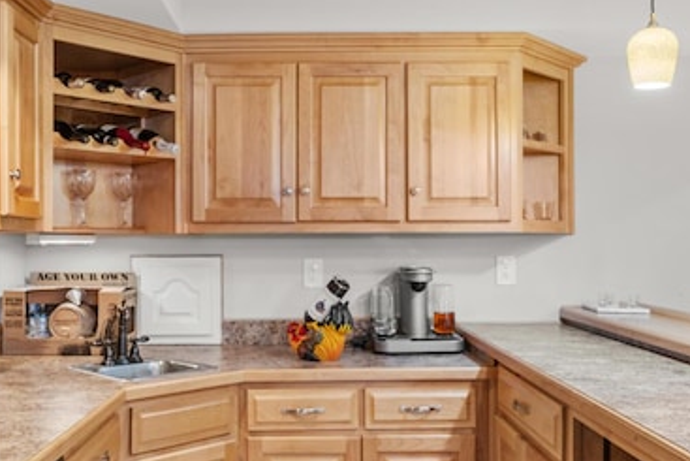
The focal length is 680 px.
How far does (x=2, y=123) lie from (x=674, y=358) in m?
2.12

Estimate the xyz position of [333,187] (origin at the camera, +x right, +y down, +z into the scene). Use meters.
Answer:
(-0.05, -0.17, 2.70)

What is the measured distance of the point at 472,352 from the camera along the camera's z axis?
2675 millimetres

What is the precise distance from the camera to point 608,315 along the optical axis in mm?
2813

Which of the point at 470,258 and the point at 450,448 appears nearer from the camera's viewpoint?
the point at 450,448

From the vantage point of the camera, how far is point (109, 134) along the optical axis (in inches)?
101

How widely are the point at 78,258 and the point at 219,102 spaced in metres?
0.91

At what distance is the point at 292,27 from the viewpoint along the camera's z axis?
276 cm

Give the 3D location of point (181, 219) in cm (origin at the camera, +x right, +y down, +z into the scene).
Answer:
(-64, -4, 265)

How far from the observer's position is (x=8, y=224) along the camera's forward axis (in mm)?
2113

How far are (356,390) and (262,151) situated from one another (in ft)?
3.27

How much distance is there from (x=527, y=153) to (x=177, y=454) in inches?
74.4

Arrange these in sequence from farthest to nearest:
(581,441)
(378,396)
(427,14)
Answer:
(427,14) > (378,396) > (581,441)

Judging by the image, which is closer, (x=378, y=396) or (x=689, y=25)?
(x=378, y=396)

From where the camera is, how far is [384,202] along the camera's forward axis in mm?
2716

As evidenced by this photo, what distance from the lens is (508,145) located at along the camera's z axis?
276 centimetres

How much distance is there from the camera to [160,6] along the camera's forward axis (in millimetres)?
2416

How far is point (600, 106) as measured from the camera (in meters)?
3.17

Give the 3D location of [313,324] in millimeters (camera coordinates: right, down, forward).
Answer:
(-122, 353, 2535)

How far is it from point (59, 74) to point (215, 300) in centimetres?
109

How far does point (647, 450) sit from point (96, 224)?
215cm

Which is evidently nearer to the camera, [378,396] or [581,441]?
[581,441]

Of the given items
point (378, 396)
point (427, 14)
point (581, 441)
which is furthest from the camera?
point (427, 14)
